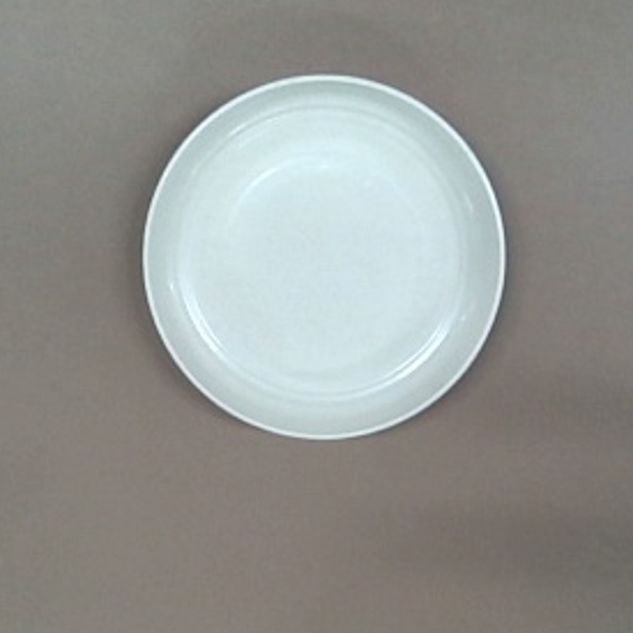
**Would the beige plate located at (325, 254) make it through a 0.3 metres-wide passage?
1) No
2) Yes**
2

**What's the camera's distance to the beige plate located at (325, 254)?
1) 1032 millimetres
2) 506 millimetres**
2

